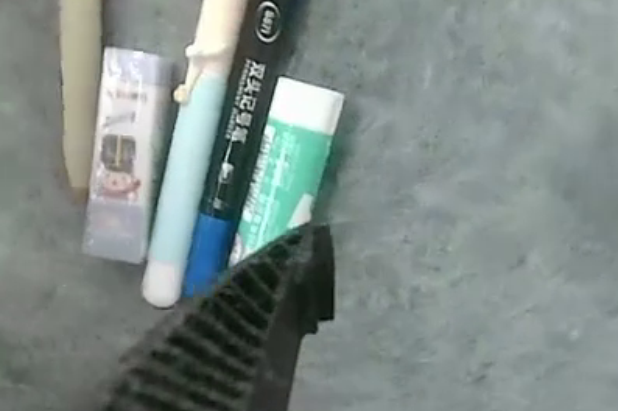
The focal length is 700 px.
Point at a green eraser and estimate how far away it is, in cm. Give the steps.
Position in the image: (284, 168)
Opposite edges: (255, 169), (320, 186)
Apparent span = sqrt((320 - 255)^2 + (186 - 169)^2) = 67 px
True span: about 1.8 cm
Depth = focal length * true span / apparent span = 700 * 1.8 / 67 = 18.8 cm
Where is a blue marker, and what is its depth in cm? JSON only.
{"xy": [268, 52], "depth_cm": 19.5}
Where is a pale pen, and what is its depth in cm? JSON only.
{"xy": [214, 67], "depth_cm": 19.4}
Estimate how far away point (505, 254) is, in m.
0.21
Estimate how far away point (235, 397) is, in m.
0.09
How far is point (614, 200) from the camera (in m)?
0.20
